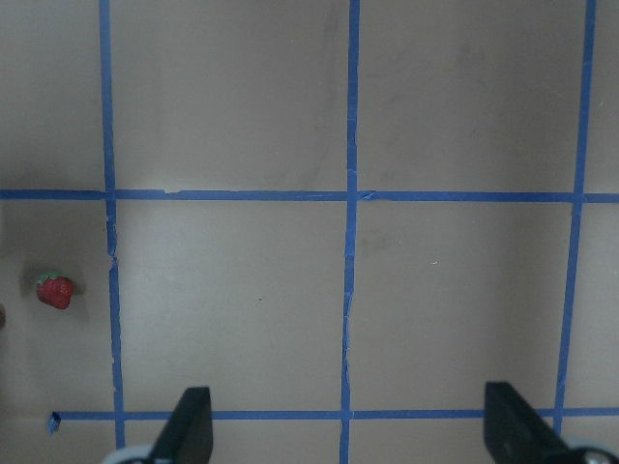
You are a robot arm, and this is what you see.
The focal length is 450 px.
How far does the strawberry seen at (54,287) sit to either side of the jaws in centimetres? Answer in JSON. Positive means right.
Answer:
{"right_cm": -26.2}
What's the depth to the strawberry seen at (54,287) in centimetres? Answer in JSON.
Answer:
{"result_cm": 43.1}
